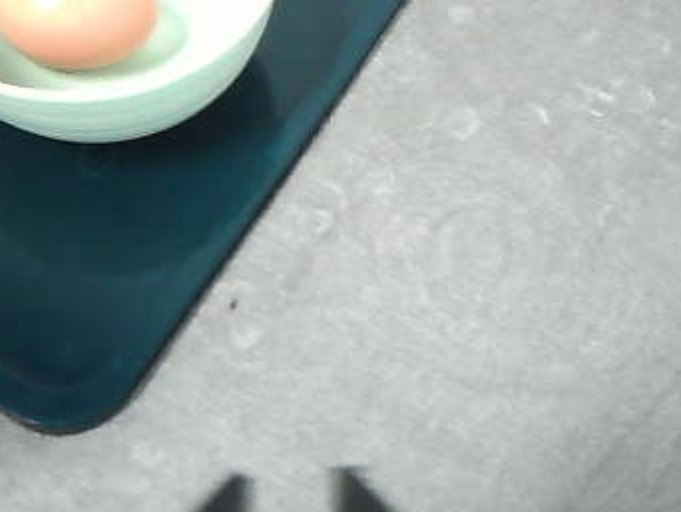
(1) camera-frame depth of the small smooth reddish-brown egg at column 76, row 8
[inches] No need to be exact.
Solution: approximately 12 in
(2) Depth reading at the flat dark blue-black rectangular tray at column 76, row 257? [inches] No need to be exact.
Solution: approximately 12 in
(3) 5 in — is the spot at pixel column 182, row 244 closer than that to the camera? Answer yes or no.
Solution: no
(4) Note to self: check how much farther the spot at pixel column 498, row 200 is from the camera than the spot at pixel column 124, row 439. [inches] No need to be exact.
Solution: approximately 2 in
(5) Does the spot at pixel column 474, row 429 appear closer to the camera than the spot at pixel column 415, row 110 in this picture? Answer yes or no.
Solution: yes
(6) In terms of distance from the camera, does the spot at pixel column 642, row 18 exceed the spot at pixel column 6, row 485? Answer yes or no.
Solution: yes
